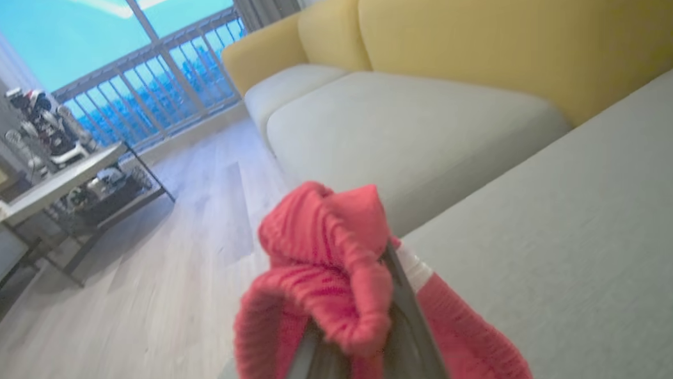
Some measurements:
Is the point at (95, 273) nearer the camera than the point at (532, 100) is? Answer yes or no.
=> No
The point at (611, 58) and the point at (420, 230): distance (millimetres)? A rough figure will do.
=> 544 millimetres
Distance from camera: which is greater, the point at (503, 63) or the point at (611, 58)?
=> The point at (503, 63)
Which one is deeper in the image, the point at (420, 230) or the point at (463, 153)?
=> The point at (463, 153)
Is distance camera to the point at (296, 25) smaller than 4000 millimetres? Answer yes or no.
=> Yes
